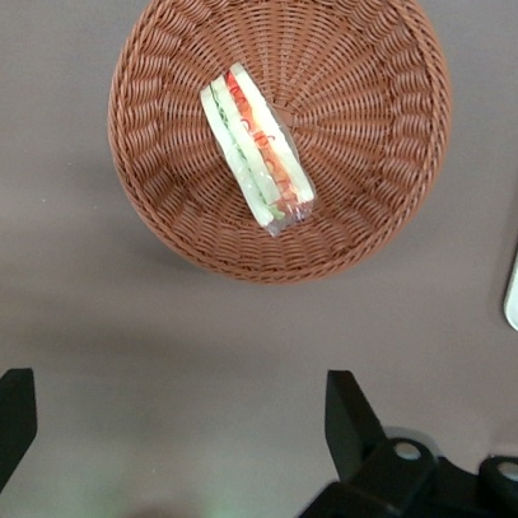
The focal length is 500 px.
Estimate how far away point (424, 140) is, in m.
0.430
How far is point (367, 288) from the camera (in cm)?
52.5
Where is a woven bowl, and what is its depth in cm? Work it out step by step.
Position in the image: (337, 46)
Opposite edges: (130, 36), (431, 186)
Size in the image = √((431 - 130)² + (186 - 36)²) = 336 px
Real size ≈ 28.8 cm
Depth = focal length × real size / size in the image = 500 × 28.8 / 336 = 42.9 cm
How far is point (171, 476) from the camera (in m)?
0.606
